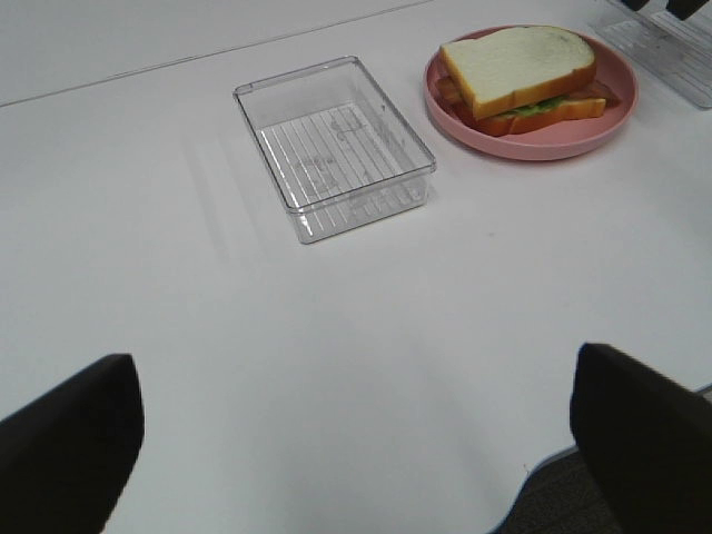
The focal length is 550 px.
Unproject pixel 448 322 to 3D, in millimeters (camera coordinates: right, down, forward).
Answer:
(71, 60, 414)

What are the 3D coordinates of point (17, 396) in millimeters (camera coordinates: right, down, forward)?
(-239, 109, 394)

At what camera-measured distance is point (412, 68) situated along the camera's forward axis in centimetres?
64.0

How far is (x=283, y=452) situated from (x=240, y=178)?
0.890 ft

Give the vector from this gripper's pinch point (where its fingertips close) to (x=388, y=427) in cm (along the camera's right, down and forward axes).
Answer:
(2.3, 9.0, 24.3)

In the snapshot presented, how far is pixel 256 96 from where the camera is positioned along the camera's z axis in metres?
0.556

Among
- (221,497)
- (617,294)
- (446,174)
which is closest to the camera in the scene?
(221,497)

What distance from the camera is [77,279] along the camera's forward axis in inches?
18.11

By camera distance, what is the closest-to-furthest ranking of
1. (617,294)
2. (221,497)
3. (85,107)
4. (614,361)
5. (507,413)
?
(614,361), (221,497), (507,413), (617,294), (85,107)

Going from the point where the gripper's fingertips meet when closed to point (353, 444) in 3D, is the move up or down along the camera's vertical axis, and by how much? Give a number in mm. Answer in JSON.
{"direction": "down", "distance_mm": 99}

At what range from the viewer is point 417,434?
0.359m

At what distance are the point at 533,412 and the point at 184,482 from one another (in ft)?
0.753

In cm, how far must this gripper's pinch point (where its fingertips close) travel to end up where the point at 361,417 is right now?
26.2

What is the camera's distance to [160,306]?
43.8 centimetres

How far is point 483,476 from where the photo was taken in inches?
13.41

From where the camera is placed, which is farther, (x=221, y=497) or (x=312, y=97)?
(x=312, y=97)

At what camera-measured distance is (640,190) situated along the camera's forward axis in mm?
492

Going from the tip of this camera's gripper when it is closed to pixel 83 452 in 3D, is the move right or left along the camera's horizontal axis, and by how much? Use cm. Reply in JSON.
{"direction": "left", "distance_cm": 4.7}

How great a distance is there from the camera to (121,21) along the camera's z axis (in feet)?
2.457

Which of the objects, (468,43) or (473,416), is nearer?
(473,416)

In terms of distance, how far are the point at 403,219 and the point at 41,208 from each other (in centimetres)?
33.7

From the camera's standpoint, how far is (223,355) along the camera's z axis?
1.333 feet

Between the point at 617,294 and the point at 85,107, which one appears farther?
the point at 85,107

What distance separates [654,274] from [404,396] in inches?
8.79

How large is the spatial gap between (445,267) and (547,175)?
148 mm

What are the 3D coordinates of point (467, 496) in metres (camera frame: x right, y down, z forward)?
(0.068, 0.153, 0.333)

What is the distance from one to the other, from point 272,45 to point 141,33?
0.589 feet
